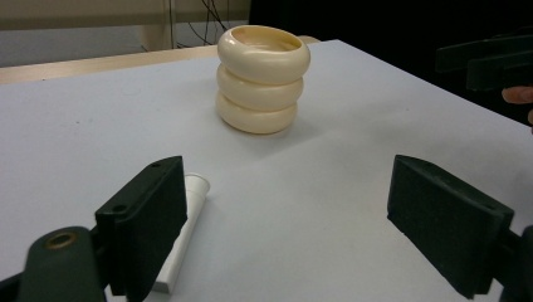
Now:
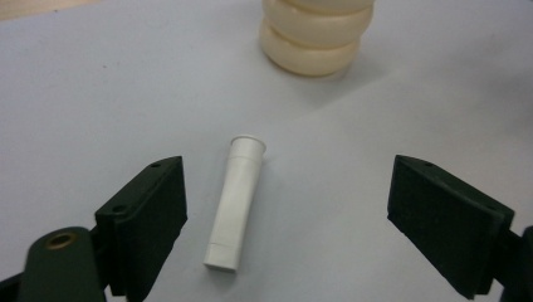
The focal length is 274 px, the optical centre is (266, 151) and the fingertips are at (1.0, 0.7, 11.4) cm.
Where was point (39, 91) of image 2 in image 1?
[12, 139]
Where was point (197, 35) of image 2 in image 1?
[164, 102]
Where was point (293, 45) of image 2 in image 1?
[243, 110]
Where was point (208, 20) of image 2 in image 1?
[174, 91]
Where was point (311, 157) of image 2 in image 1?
[252, 196]
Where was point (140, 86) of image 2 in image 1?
[107, 138]
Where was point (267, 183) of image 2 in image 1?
[209, 217]
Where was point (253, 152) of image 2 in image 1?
[198, 188]
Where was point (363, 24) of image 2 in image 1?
[297, 92]
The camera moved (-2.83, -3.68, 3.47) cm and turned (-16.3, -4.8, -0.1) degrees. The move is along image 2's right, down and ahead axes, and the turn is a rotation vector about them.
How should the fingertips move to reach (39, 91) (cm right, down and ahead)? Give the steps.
In image 1: (12, 139)
Lens distortion: small
Without the rotation = (12, 139) rotated by (16.3, 4.8, 0.1) degrees = (40, 61)
Parallax in y = 61 - 91 = -30 px
Pixels from centre = 61 - 151 = -90 px
Depth = (focal length * move down - pixels from centre * move ahead) / parallax = (274 * (-3.68) - (-90) * 3.47) / (-30) = (-1008.32 - (-312.3)) / (-30) = -696.02 / (-30) = 23.2 cm
Right of the camera ≈ -19.4 cm
Down from the camera ≈ -5.2 cm
From the fingertips = (right, down, depth) - fingertips = (-19.4, -5.2, 23.2) - (1.0, 0.7, 11.4) = (-20.4, -5.9, 11.8) cm
Between the fingers? no
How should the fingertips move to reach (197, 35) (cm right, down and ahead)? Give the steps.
In image 1: (164, 102)
Lens distortion: small
Without the rotation = (164, 102) rotated by (16.3, 4.8, 0.1) degrees = (181, 17)
Parallax in y = 17 - 35 = -18 px
Pixels from centre = 17 - 151 = -134 px
Depth = (focal length * move down - pixels from centre * move ahead) / parallax = (274 * (-3.68) - (-134) * 3.47) / (-18) = (-1008.32 - (-464.98)) / (-18) = -543.34 / (-18) = 30.2 cm
Right of the camera = (x - centre x) * depth / focal length = (197 - 266) * 30.2 / 274 = -7.6 cm
Down from the camera = (y - centre y) * depth / focal length = (35 - 151) * 30.2 / 274 = -12.8 cm
From the fingertips = (right, down, depth) - fingertips = (-7.6, -12.8, 30.2) - (1.0, 0.7, 11.4) = (-8.6, -13.5, 18.8) cm
Between the fingers? no
